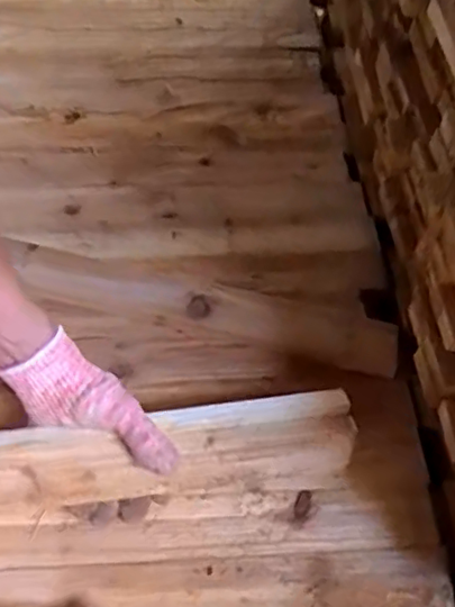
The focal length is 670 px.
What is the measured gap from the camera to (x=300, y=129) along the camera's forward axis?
2.753 feet

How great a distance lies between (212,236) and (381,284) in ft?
0.626

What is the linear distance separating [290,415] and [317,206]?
1.026 feet

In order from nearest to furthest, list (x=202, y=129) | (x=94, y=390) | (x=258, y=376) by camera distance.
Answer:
(x=94, y=390) → (x=258, y=376) → (x=202, y=129)

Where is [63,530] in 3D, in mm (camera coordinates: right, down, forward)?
(-136, 188, 555)

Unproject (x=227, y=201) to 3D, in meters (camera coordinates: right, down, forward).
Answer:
(0.000, -0.119, 0.776)

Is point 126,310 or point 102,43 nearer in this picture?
point 126,310

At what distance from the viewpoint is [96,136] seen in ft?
2.653

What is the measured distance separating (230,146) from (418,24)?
0.270 m

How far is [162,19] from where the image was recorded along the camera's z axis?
95.7cm

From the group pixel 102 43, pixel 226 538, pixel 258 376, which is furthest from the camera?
pixel 102 43

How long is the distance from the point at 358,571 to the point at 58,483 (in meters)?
0.253

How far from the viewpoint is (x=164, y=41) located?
92.9 centimetres

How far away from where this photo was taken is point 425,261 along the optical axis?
1.976ft

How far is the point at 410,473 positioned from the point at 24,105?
625 mm

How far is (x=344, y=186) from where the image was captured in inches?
31.47

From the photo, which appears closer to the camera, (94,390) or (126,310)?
(94,390)

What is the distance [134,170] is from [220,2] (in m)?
0.367

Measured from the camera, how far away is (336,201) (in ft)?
2.594

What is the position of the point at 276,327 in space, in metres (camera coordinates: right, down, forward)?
(0.049, 0.024, 0.669)

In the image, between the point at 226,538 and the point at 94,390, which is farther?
the point at 226,538

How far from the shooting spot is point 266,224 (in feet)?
2.489

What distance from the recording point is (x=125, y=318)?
26.24 inches
